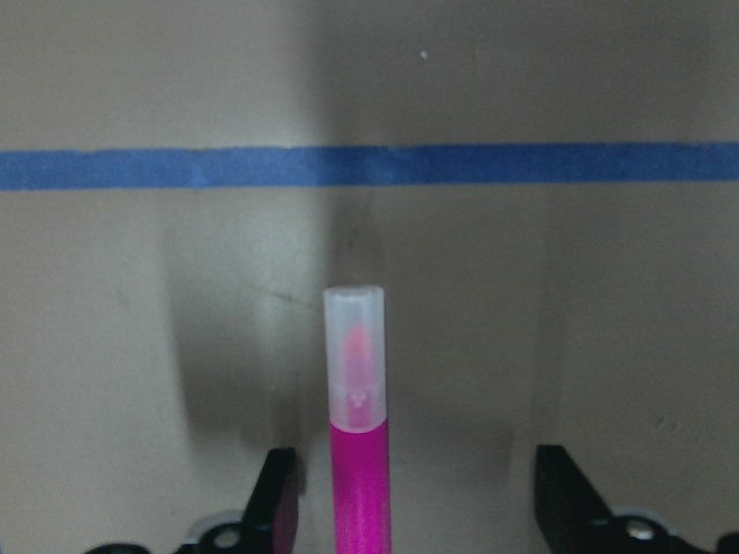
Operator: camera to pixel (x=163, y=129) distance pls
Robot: 5.3 in
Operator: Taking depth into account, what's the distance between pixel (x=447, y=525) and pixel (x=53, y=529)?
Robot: 4.6 in
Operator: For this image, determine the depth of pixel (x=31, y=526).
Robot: 6.2 in
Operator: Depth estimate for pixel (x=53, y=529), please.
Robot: 6.2 in
